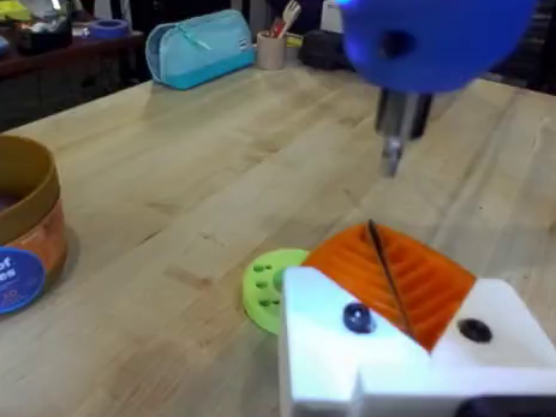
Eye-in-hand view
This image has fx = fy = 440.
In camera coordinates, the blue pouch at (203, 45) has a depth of 76.7 centimetres.
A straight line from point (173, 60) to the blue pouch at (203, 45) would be 7.0 centimetres long.
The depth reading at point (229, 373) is 32.3 centimetres.
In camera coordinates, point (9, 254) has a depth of 31.4 centimetres.
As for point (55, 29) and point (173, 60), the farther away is point (55, 29).
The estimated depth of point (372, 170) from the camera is 57.5 centimetres.
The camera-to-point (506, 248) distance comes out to 46.5 centimetres.
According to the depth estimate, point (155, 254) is 42.0 centimetres from the camera.
